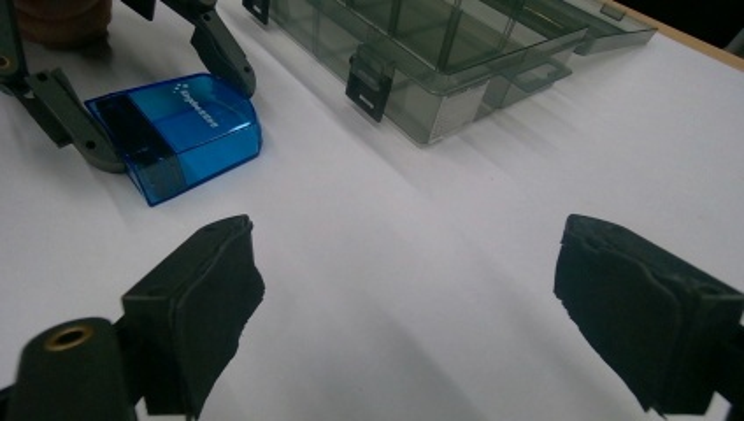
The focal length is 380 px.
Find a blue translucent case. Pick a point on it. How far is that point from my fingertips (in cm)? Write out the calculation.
Where the fingertips would meet: pixel (401, 239), depth ≈ 11.2 cm
Blue translucent case: pixel (181, 127), depth ≈ 16.1 cm
Ahead = object depth - fingertip depth = 16.1 - 11.2 = 4.9 cm
Right of the fingertips ≈ -8.9 cm
Down from the fingertips ≈ -4.4 cm
Distance = sqrt(ahead^2 + right^2 + down^2) = sqrt(4.9^2 + (-8.9)^2 + (-4.4)^2) = 11.1 cm
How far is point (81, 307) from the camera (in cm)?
12.3
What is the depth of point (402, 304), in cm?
13.9
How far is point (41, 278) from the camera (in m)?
0.13
